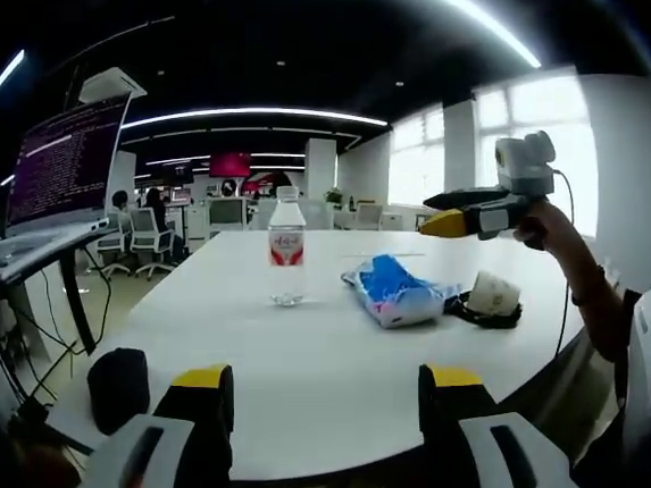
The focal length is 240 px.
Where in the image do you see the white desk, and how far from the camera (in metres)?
[314,354], 0.241 metres

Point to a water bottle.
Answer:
(286, 252)

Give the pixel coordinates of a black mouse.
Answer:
(118, 386)

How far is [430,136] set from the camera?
358.0 centimetres

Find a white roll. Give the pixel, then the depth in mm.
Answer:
[495,294], 305 mm

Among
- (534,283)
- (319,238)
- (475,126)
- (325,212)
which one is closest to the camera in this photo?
(534,283)

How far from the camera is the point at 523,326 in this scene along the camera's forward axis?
265 millimetres

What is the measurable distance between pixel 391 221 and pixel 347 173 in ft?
11.555

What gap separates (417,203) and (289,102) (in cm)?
294.8

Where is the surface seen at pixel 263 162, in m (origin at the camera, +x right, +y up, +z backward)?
(-1.614, 2.101, -5.847)

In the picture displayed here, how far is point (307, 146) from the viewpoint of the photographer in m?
6.005

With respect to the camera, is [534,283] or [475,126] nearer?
[534,283]

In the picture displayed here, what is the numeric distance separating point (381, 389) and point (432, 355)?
8.4cm

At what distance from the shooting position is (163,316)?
289 millimetres

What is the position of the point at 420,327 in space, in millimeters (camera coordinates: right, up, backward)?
(130, -113, -298)

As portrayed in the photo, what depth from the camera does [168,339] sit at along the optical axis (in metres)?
0.234

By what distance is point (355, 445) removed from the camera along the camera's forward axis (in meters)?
0.125

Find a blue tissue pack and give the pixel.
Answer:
(395, 289)

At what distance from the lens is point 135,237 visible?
235.5cm

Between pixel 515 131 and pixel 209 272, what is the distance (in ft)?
10.411

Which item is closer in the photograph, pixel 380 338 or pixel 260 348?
pixel 260 348

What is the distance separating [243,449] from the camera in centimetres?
11.4
